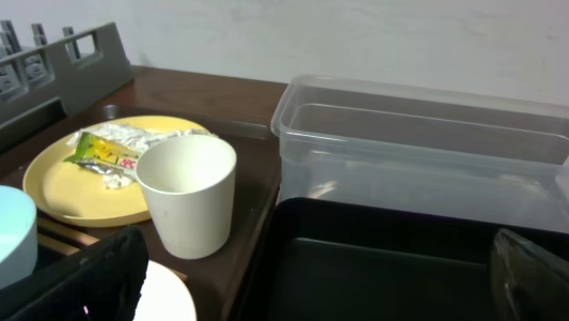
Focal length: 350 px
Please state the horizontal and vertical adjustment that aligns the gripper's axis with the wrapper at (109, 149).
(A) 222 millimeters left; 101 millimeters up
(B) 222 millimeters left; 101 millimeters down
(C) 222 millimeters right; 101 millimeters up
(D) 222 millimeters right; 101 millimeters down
B
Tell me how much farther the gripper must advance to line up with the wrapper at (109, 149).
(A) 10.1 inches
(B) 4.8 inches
A
